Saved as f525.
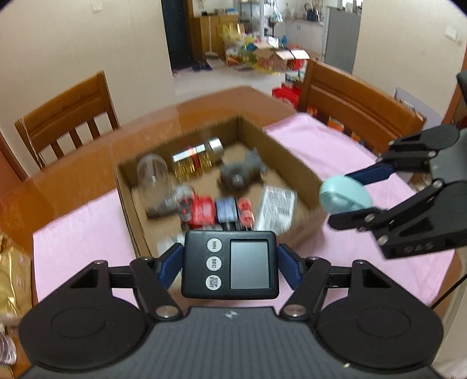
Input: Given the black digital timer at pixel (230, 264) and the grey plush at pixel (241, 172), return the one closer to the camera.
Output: The black digital timer.
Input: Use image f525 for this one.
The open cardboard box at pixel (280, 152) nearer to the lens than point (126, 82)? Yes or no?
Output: Yes.
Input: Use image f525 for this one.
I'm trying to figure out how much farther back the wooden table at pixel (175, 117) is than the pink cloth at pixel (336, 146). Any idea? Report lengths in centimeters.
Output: 11.0 cm.
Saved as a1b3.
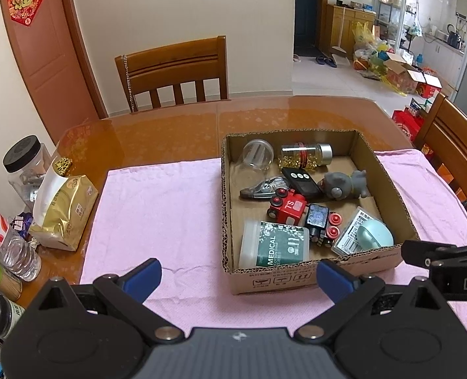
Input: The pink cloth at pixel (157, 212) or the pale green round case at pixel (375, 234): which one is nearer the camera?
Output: The pale green round case.
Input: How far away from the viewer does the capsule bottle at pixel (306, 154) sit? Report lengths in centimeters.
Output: 39.6 cm.
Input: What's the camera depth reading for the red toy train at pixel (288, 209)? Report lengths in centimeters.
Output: 32.4 cm.
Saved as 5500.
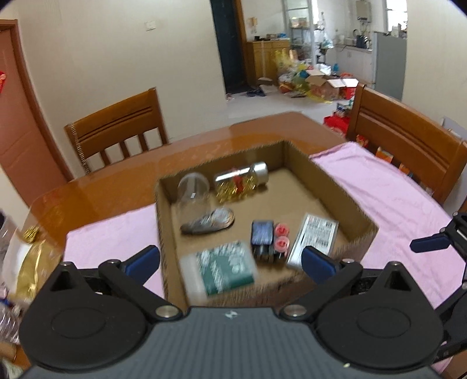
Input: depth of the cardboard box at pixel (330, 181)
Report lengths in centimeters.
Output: 29.6 cm.
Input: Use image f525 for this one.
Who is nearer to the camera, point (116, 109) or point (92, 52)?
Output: Point (92, 52).
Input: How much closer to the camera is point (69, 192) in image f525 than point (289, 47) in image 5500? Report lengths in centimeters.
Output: 275.9 cm.
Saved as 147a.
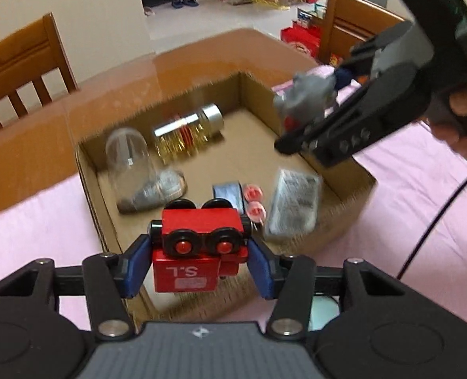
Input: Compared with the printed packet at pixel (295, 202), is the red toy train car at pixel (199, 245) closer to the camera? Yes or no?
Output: Yes.
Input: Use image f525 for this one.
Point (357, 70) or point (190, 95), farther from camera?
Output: Point (190, 95).
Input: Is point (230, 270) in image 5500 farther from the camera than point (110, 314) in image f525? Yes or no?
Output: Yes.
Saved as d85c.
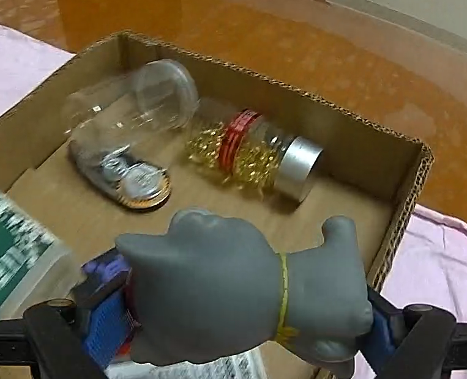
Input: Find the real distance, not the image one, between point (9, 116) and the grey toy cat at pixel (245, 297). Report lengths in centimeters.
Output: 24.1 cm.
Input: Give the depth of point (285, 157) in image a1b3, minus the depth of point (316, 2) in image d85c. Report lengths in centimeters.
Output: -12.0 cm.
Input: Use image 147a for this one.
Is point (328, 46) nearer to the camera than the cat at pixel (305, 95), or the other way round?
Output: The cat at pixel (305, 95).
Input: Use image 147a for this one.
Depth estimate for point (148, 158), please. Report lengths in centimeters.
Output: 35.4 cm.
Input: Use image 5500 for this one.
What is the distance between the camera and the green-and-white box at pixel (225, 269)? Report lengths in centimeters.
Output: 23.5 cm.
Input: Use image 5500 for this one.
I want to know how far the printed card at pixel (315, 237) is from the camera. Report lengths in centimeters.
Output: 28.0 cm.
